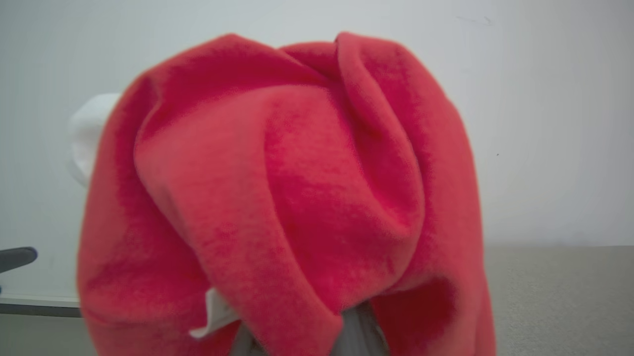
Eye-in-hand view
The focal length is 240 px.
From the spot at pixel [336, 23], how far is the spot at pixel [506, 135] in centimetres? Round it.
48
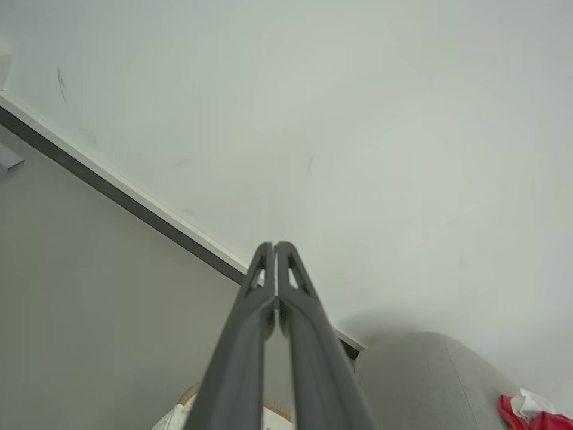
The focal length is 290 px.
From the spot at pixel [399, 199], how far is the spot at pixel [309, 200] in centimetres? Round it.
18
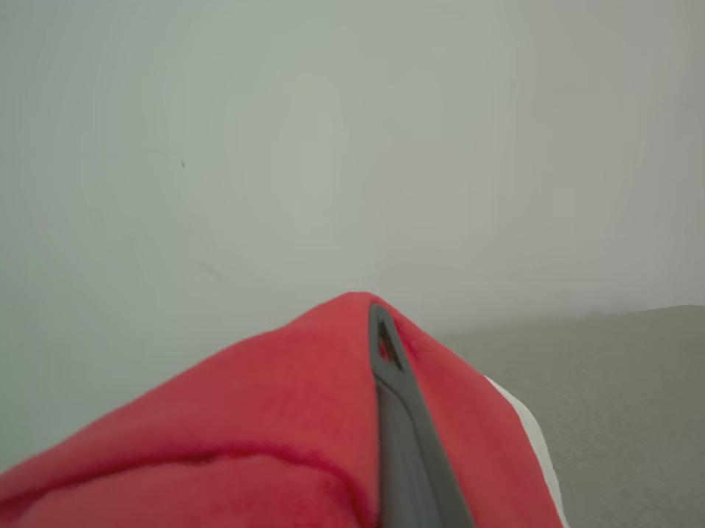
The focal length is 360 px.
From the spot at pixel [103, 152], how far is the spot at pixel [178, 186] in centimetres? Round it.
10
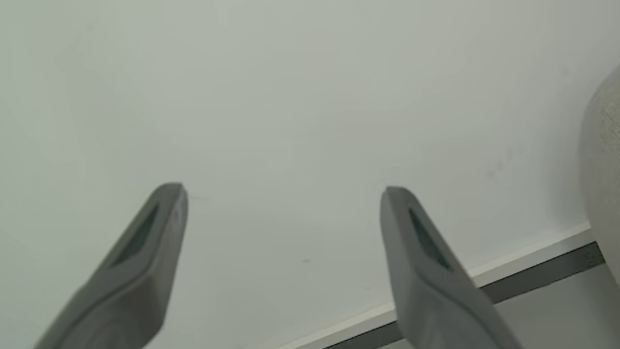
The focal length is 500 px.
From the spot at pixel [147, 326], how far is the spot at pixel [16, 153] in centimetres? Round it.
66
